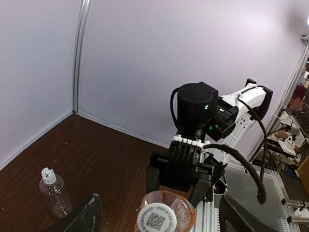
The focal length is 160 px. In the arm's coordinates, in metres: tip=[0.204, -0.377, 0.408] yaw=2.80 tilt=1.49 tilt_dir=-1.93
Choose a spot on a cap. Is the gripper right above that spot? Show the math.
Cap: at (155, 220)
Where the gripper would land: (153, 219)
Error right in the picture ≈ 0.001 m
Error up in the picture ≈ 0.000 m
Picture right, in the arm's axes = (cos(yaw), sin(yaw)) = (cos(2.80), sin(2.80)) = (-0.942, 0.335)
Picture up, in the arm's axes = (-sin(yaw), cos(yaw)) = (-0.335, -0.942)
Move = error right × picture right + error up × picture up = 0.001 × (-0.942, 0.335) + 0.000 × (-0.335, -0.942) = (-0.001, 0.000) m
Target = tip + move = (0.204, -0.377) + (-0.001, 0.000) = (0.203, -0.377) m
Length of the move = √((-0.001)² + 0.000²) = 0.001 m
Lined up (within 0.02 m)? 0.001 < 0.02, so yes
